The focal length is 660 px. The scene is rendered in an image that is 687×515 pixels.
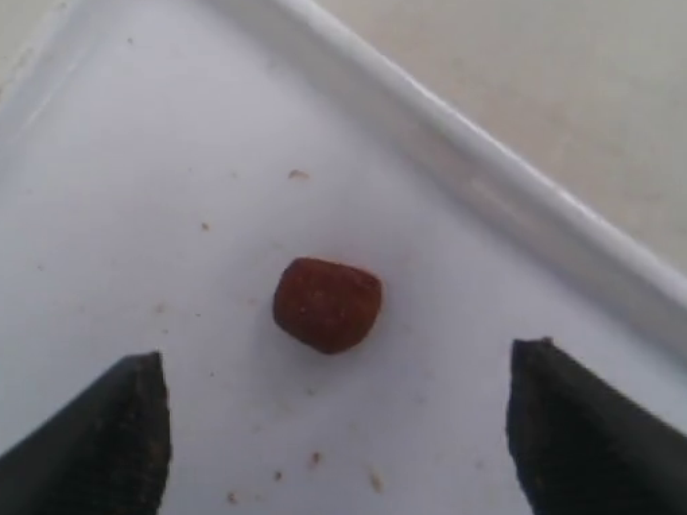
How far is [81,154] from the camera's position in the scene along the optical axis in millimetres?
203

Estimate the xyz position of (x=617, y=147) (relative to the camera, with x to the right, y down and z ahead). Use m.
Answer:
(0.078, -0.031, 0.190)

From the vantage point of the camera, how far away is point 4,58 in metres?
0.205

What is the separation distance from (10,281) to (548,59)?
17.7 centimetres

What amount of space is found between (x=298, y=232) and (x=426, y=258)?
3.9cm

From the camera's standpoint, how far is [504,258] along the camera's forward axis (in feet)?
0.632

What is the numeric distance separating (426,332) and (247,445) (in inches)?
2.53

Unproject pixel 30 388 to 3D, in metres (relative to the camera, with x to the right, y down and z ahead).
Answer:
(-0.098, 0.041, 0.210)

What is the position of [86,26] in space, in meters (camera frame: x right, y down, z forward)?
(-0.078, -0.070, 0.197)

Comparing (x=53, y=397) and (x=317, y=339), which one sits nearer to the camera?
(x=317, y=339)

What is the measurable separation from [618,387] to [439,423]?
5.1 cm

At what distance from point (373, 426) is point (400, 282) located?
43 millimetres

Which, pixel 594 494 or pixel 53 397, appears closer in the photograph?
pixel 594 494

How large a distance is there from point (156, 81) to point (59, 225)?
54 millimetres

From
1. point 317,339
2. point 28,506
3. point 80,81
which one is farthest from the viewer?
point 80,81

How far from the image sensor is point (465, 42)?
193 millimetres

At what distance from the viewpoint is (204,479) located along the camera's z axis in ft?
0.676

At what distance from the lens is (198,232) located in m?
0.201

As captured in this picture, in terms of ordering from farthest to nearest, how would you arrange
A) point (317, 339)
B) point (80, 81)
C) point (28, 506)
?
point (80, 81)
point (317, 339)
point (28, 506)

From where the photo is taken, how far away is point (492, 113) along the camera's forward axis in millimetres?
192

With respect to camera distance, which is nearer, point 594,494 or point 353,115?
point 594,494

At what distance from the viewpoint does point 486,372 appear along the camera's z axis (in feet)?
0.640

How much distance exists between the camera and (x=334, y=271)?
18.5 cm
